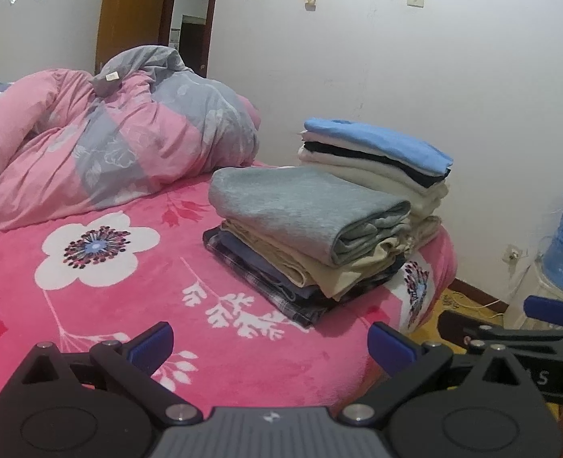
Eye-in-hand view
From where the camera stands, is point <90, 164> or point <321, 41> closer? point <90, 164>
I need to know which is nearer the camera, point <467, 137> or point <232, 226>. point <232, 226>
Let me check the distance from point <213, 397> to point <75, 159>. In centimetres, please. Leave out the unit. 59.5
